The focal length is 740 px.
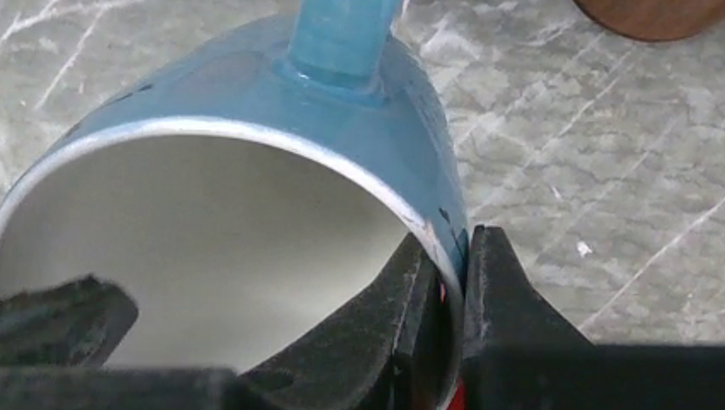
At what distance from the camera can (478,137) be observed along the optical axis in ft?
1.084

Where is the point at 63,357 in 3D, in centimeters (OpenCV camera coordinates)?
(-4.8, 2.5, 13.3)

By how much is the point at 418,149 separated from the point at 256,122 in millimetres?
31

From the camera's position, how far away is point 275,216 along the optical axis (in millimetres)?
183

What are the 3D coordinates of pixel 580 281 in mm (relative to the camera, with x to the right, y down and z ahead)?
(103, 36, 340)

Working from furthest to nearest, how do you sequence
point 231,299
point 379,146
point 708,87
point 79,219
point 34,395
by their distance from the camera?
point 708,87
point 231,299
point 79,219
point 379,146
point 34,395

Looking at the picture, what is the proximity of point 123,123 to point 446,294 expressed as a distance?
55 mm

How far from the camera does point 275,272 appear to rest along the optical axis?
18.4cm

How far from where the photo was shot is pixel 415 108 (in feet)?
0.464

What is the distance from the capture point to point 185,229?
17.1cm

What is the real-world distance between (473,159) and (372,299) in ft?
0.787

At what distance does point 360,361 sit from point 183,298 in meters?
0.100

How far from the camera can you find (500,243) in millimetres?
125

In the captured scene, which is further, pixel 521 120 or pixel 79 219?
pixel 521 120

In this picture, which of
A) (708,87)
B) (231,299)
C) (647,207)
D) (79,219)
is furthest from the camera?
(647,207)

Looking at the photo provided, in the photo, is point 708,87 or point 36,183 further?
point 708,87

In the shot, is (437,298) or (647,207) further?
(647,207)

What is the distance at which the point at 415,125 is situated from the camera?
13.7 centimetres

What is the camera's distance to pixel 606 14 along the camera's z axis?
0.974ft

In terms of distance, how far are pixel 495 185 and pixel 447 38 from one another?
7.0 centimetres

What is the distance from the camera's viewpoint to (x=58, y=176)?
130 mm

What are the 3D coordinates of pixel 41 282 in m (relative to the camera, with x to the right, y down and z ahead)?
(-0.056, 0.013, 0.145)

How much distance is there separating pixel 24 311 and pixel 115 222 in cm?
3.5
